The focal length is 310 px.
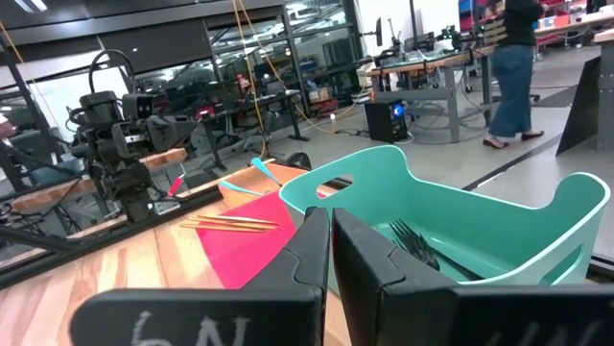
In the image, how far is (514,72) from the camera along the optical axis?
242.2 cm

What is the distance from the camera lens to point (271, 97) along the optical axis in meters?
4.073

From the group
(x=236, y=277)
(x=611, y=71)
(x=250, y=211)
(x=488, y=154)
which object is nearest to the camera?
(x=236, y=277)

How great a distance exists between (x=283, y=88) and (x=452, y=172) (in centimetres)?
260.6

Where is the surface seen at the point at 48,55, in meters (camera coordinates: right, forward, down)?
(-2.760, 3.334, -1.240)

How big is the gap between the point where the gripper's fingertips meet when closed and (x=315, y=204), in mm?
306

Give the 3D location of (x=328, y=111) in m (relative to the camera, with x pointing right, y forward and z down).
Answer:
(0.368, 4.727, -0.881)

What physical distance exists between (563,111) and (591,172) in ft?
4.704

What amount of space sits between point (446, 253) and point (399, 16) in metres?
4.674

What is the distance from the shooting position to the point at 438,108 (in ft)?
12.450

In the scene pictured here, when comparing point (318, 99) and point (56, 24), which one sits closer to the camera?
point (56, 24)

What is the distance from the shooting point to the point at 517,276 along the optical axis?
0.535 feet

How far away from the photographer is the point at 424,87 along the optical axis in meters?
3.525

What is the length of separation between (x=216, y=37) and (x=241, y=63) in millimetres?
432

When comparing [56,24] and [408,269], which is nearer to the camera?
[408,269]

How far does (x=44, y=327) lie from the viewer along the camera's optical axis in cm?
39.2

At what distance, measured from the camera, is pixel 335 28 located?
4.765 metres

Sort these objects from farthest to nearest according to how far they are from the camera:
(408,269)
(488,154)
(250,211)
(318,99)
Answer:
1. (318,99)
2. (488,154)
3. (250,211)
4. (408,269)

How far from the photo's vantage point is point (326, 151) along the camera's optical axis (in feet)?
11.821

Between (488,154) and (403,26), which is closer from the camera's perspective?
(488,154)

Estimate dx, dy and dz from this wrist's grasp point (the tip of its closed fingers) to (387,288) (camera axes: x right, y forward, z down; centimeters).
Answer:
(0.5, -5.0, 0.4)

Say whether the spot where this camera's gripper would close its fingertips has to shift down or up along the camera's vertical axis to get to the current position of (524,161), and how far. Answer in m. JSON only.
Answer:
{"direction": "up", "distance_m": 0.083}

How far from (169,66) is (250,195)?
371.5 centimetres

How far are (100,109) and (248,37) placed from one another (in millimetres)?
4046

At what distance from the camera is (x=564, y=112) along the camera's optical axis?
306.4 cm

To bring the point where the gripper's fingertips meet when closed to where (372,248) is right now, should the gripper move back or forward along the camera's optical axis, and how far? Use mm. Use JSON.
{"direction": "back", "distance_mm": 34}

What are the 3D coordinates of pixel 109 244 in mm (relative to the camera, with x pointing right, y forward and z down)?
(-365, 582, 139)
